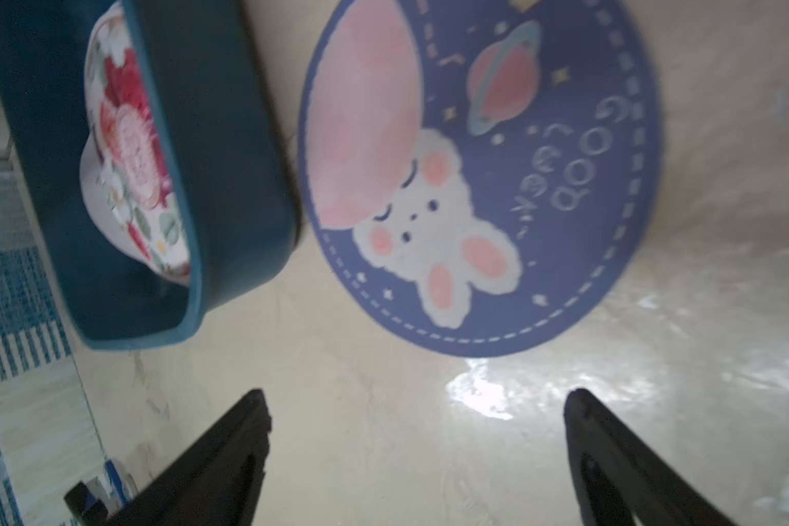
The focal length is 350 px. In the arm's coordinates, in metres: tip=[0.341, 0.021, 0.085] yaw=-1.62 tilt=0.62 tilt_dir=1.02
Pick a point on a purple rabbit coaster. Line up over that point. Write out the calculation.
Purple rabbit coaster: at (480, 140)
Spot straight below the gripper: (507, 311)
Error right in the image ~ -0.015 m
Error up in the image ~ 0.071 m
Image right, in the arm's axes = (cos(yaw), sin(yaw)) = (cos(-1.62), sin(-1.62)) = (-0.049, -0.999)
Image up, in the arm's axes = (-sin(yaw), cos(yaw)) = (0.999, -0.049)
Move = error right * image right + error up * image up = -0.015 * (-0.049, -0.999) + 0.071 * (0.999, -0.049) = (0.072, 0.012) m
Target = tip + move = (0.341, 0.021) + (0.072, 0.012) = (0.413, 0.033) m
Distance to move = sqrt(0.072**2 + 0.012**2) = 0.073 m
Lined up before the move (within 0.02 m)? 0.073 >= 0.02, so no
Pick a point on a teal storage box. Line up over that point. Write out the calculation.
Teal storage box: at (228, 97)
Spot straight below the gripper: (507, 311)
Error right in the image ~ -0.141 m
Error up in the image ~ 0.092 m
Image right, in the arm's axes = (cos(yaw), sin(yaw)) = (cos(-1.62), sin(-1.62)) = (-0.049, -0.999)
Image up, in the arm's axes = (-sin(yaw), cos(yaw)) = (0.999, -0.049)
Move = error right * image right + error up * image up = -0.141 * (-0.049, -0.999) + 0.092 * (0.999, -0.049) = (0.099, 0.136) m
Target = tip + move = (0.341, 0.021) + (0.099, 0.136) = (0.440, 0.157) m
Distance to move = sqrt(0.099**2 + 0.136**2) = 0.168 m
Lined up before the move (within 0.02 m)? 0.168 >= 0.02, so no
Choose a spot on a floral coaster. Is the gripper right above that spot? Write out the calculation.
Floral coaster: at (133, 146)
Spot straight below the gripper: (507, 311)
Error right in the image ~ -0.265 m
Error up in the image ~ 0.069 m
Image right, in the arm's axes = (cos(yaw), sin(yaw)) = (cos(-1.62), sin(-1.62)) = (-0.049, -0.999)
Image up, in the arm's axes = (-sin(yaw), cos(yaw)) = (0.999, -0.049)
Move = error right * image right + error up * image up = -0.265 * (-0.049, -0.999) + 0.069 * (0.999, -0.049) = (0.082, 0.261) m
Target = tip + move = (0.341, 0.021) + (0.082, 0.261) = (0.423, 0.282) m
Distance to move = sqrt(0.082**2 + 0.261**2) = 0.274 m
Lined up (within 0.02 m)? 0.274 >= 0.02, so no
